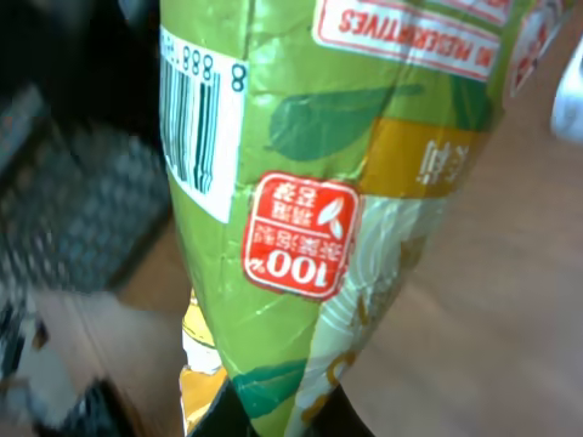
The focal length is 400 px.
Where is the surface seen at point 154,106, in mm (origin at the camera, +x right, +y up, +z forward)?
(-97, 79, 275)

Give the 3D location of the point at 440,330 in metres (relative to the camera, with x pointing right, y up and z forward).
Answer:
(0.146, -0.111, 0.391)

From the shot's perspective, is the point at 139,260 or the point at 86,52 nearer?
the point at 86,52

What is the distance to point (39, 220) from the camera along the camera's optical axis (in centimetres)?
49.2

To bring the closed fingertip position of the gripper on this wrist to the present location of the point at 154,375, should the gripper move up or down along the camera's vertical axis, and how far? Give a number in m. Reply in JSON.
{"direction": "down", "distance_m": 0.188}

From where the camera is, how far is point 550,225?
1.243 feet

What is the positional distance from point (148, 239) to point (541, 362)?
549 mm

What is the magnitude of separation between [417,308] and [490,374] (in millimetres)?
86

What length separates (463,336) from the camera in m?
0.38

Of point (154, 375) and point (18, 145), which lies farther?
point (154, 375)

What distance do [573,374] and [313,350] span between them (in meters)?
0.36

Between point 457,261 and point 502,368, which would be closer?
point 502,368

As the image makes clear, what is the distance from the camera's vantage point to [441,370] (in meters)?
0.38

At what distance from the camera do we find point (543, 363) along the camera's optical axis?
0.34 m

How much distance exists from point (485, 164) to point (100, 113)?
0.38 meters

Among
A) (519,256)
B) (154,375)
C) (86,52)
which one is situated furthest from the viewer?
(154,375)

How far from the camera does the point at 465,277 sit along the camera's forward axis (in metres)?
0.40

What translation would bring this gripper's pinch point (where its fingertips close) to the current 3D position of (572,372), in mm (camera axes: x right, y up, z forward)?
(235, -92, 234)

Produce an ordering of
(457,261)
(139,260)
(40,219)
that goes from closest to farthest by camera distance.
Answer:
(457,261)
(40,219)
(139,260)

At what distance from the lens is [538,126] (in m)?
0.42

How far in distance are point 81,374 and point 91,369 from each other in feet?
0.08

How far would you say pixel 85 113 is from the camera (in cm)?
25.0

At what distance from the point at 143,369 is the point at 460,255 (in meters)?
0.46

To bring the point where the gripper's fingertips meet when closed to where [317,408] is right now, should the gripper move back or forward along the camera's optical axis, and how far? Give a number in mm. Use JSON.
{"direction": "back", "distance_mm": 33}

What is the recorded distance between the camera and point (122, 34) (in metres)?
0.25

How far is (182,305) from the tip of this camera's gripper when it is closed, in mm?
515

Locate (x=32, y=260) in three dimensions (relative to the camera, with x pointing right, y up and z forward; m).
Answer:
(-0.348, -0.056, 0.516)
